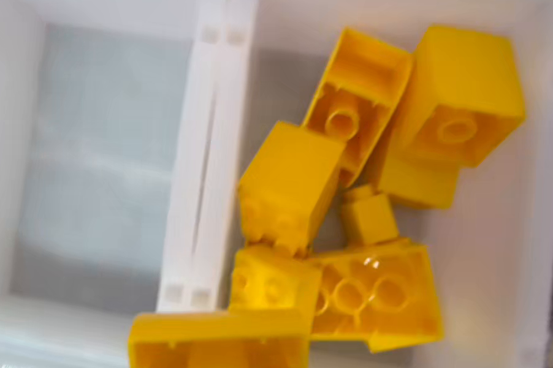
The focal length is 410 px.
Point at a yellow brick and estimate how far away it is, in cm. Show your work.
Position in the image: (292, 174)
Endpoints: (266, 243), (307, 130)
Size in the image = sqrt((307 - 266)^2 + (243 - 130)^2) = 120 px
Real size: about 4.8 cm
Depth = focal length * real size / size in the image = 410 * 4.8 / 120 = 16.4 cm
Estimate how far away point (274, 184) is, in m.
0.165
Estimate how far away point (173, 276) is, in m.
0.147
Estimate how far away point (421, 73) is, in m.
0.161
